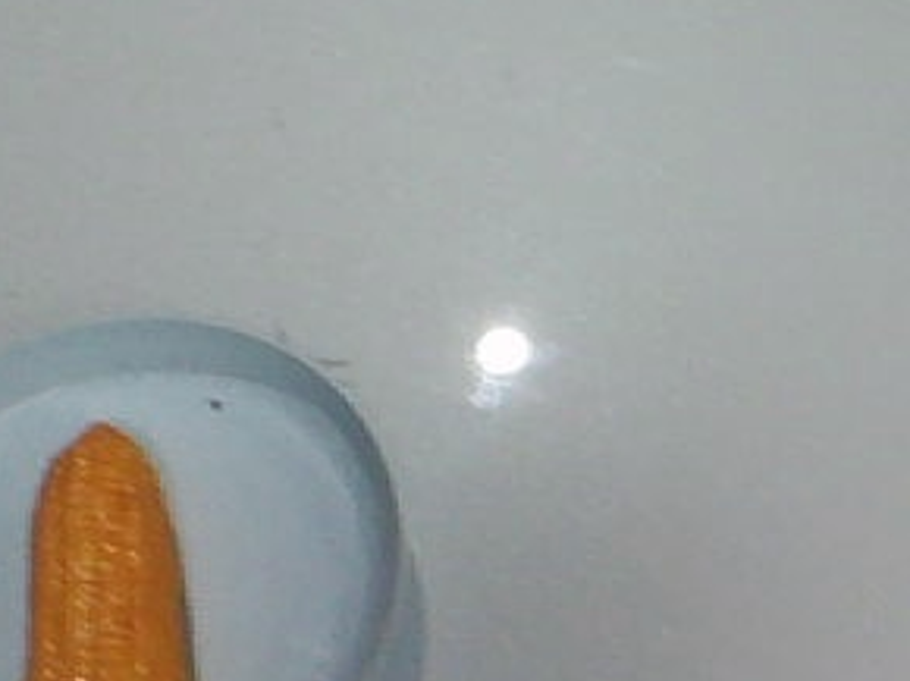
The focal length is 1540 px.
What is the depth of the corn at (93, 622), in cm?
42.6
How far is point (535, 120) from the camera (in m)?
0.565
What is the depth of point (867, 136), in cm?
55.7
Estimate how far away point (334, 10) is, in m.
0.589
